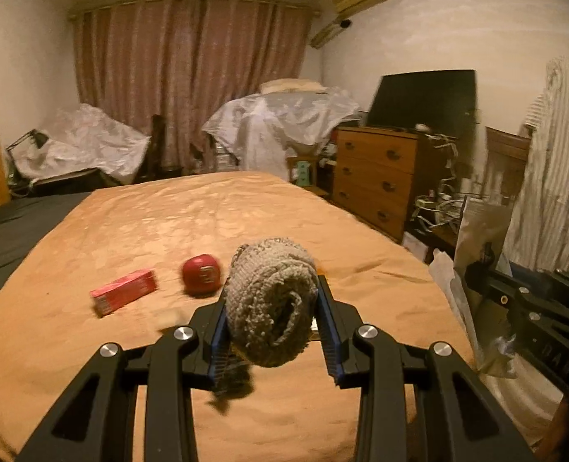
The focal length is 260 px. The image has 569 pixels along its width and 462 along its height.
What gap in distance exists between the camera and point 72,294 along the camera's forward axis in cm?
37.3

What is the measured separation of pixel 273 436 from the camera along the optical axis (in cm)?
20.9

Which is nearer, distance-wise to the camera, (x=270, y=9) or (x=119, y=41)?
(x=119, y=41)

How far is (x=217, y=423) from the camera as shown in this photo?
8.48 inches

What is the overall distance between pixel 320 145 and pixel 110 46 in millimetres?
2343

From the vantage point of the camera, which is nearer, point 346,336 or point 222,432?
point 346,336

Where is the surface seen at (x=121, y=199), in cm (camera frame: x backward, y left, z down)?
(-98.6, 74.6, -14.0)

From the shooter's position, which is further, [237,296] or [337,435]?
[337,435]

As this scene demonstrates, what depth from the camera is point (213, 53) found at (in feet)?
6.592

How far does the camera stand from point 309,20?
7.295 feet

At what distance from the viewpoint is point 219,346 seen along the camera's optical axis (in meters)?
0.078

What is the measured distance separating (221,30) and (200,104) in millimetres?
851

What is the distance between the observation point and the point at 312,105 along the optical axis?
6.623ft

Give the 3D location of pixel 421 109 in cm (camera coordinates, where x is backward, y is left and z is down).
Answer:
(-129.0, -87.1, -75.5)

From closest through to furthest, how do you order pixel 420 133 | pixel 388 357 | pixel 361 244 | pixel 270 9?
1. pixel 388 357
2. pixel 361 244
3. pixel 420 133
4. pixel 270 9

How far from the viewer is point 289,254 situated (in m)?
0.103

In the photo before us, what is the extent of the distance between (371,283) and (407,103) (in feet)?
4.904

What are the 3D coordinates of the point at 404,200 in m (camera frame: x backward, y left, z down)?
(-1.251, -0.646, -0.159)

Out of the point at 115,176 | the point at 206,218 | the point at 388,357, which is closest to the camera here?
the point at 388,357

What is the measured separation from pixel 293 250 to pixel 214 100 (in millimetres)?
2602

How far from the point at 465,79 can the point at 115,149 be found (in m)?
2.602

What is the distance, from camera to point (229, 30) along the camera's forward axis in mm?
1948

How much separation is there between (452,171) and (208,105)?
2211 mm
